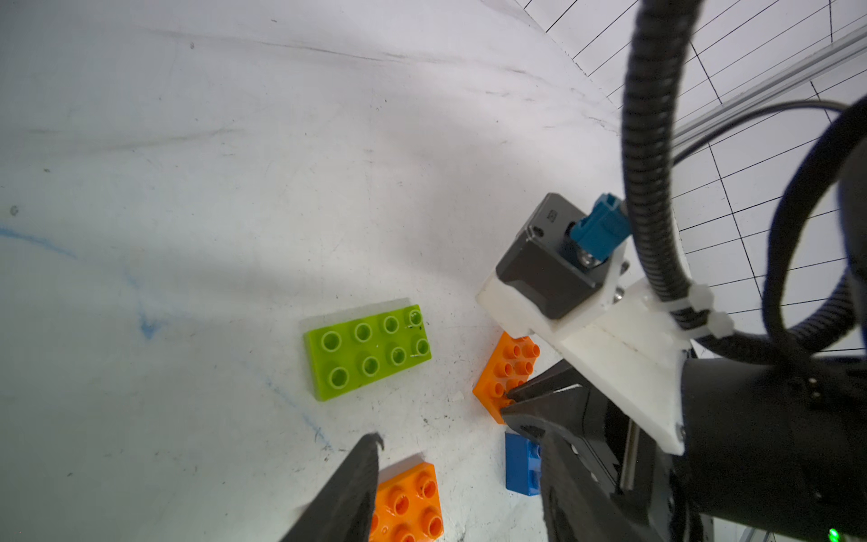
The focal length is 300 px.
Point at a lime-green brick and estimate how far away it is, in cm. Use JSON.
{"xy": [368, 351], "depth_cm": 15.8}
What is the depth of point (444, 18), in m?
0.302
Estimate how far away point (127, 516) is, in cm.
10.0
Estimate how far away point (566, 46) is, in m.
0.517
